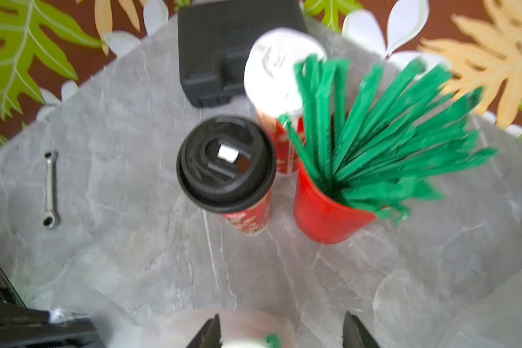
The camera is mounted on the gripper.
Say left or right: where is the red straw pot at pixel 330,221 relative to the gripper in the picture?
right
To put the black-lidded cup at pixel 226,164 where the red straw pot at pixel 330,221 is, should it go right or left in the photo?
right
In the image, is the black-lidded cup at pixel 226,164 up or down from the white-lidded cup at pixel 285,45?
down
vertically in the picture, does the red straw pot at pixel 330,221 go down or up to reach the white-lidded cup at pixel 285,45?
up
